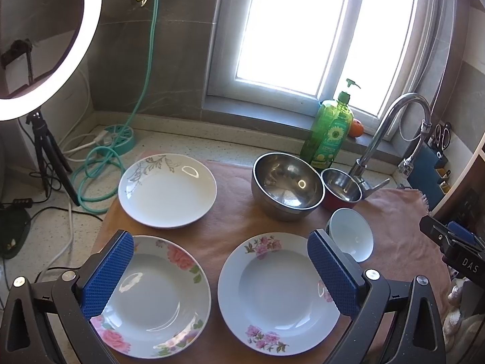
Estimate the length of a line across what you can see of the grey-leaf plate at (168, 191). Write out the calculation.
Physical size ≈ 17.8 cm
Edge pixels: (117, 191), (217, 191)
Size in the image = 217 − 117 = 100 px
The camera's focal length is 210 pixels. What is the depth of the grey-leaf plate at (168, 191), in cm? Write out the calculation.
Depth = focal length × physical size / size in the image = 210 × 17.8 / 100 = 37.4 cm
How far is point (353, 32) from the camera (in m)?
0.438
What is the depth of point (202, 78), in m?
0.487
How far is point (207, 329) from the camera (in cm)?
21.7
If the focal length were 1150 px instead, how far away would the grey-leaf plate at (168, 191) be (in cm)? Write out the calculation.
Depth = focal length × physical size / size in the image = 1150 × 17.8 / 100 = 204.7 cm
